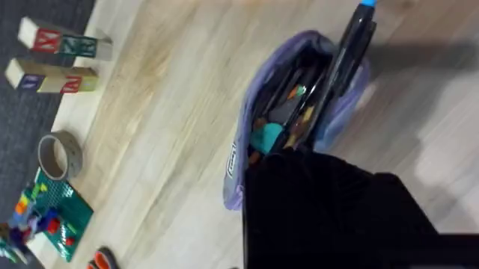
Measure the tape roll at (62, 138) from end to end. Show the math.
Real span ≈ 8.8 cm
Edges: (56, 132), (64, 179)
Span in the image = √((64 - 56)² + (179 - 132)²) = 48 px
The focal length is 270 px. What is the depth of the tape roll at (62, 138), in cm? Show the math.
Distance = focal length · real span / span in the image = 270 · 8.8 / 48 = 49.5 cm
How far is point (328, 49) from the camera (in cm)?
27.0
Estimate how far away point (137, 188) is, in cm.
46.6
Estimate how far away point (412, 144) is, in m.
0.288
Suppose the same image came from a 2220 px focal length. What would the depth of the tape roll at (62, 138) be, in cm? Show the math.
Distance = focal length · real span / span in the image = 2220 · 8.8 / 48 = 407.0 cm
